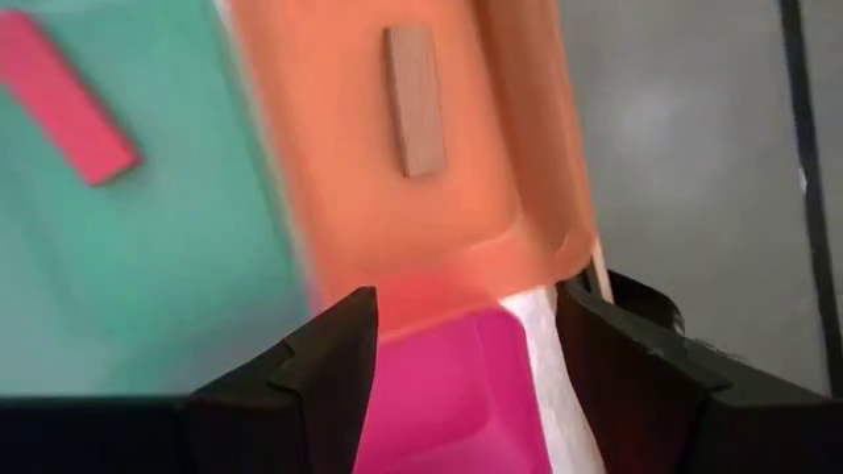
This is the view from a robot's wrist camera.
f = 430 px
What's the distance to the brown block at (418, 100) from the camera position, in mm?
231
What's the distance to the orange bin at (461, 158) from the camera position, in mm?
251
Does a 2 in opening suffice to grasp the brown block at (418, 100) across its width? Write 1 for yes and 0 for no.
1
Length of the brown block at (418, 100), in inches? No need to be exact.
3
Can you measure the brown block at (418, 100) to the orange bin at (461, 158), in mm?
42
